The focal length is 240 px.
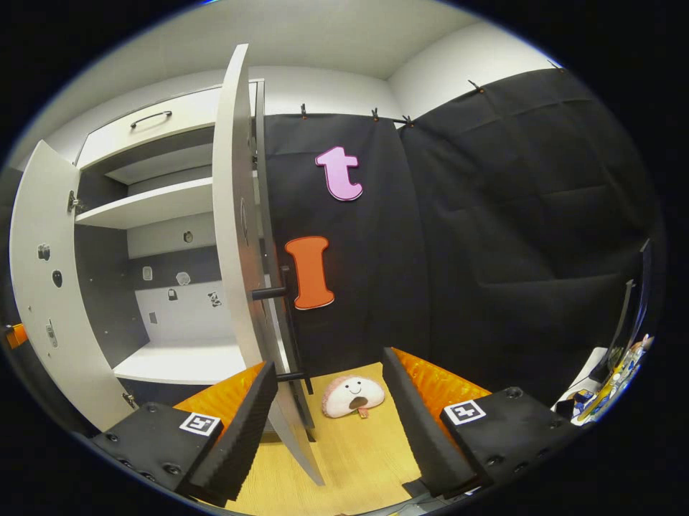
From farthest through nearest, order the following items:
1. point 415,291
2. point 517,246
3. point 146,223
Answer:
point 415,291 > point 517,246 > point 146,223

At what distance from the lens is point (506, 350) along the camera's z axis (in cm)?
67.4

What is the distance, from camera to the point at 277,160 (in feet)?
2.653

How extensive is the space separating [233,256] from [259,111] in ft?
1.422

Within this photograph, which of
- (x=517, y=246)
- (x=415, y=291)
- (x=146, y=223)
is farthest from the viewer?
(x=415, y=291)

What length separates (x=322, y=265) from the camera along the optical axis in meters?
0.846

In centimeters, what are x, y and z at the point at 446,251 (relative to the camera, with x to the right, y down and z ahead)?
(45.9, -3.3, 95.6)

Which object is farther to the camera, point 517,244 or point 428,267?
point 428,267

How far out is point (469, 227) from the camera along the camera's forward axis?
863 mm

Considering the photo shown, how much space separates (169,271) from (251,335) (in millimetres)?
609

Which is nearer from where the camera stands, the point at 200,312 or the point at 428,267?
the point at 200,312

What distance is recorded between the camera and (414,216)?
1.029 m

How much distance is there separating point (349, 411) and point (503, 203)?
0.978m

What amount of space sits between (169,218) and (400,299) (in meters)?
0.937

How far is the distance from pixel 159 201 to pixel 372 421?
830 mm

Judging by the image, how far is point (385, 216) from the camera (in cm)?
96.5

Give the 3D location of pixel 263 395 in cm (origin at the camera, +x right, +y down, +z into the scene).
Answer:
(-4.4, 8.9, 10.3)

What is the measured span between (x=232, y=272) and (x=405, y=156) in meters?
1.182

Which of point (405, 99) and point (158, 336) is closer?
point (158, 336)

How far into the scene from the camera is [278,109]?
906 millimetres

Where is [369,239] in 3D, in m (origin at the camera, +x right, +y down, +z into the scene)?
(0.105, -0.088, 0.928)

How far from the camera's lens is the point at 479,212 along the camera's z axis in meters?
0.821

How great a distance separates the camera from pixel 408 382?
0.099 meters
